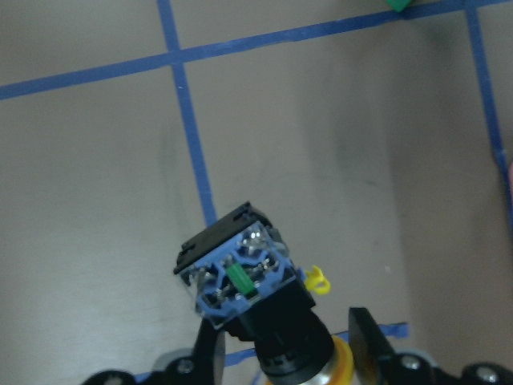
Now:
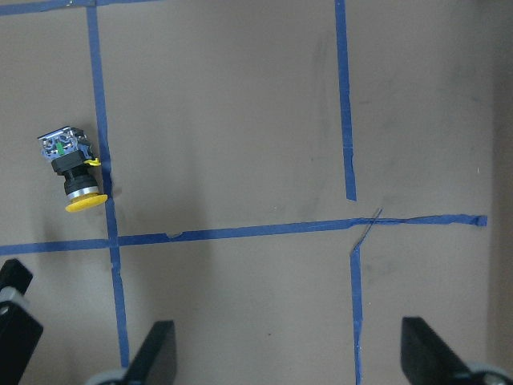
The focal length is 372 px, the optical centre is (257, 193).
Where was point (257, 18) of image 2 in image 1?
[79, 118]
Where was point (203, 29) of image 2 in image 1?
[10, 141]
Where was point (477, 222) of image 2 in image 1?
[397, 332]
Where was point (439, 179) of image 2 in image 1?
[341, 286]
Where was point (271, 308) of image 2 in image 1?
out of view
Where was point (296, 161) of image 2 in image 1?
[156, 291]
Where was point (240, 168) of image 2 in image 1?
[86, 311]
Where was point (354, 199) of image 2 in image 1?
hidden
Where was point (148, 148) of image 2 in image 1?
out of view
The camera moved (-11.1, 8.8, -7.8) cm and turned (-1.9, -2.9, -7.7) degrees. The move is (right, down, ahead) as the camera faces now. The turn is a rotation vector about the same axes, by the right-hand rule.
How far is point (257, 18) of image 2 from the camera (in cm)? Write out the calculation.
Match in image 1: (79, 118)
Lens distortion: small
With the camera's turn undone = (79, 118) rotated by (1.9, 2.9, 7.7) degrees = (112, 85)
Shift in x = 112 - 257 = -145 px
Pixels from centre = 112 - 257 = -145 px
Depth = (focal length × move right - pixels from centre × move ahead) / shift = (372 × (-11.1) - (-145) × (-7.8)) / (-145) = (-4129.2 - 1131) / (-145) = -5260.2 / (-145) = 36.3 cm
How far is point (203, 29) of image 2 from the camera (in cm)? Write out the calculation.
Match in image 1: (10, 141)
Lens distortion: small
With the camera's turn undone = (10, 141) rotated by (1.9, 2.9, 7.7) degrees = (44, 100)
Shift in x = 44 - 203 = -159 px
Pixels from centre = 44 - 257 = -213 px
Depth = (focal length × move right - pixels from centre × move ahead) / shift = (372 × (-11.1) - (-213) × (-7.8)) / (-159) = (-4129.2 - 1661.4) / (-159) = -5790.6 / (-159) = 36.4 cm
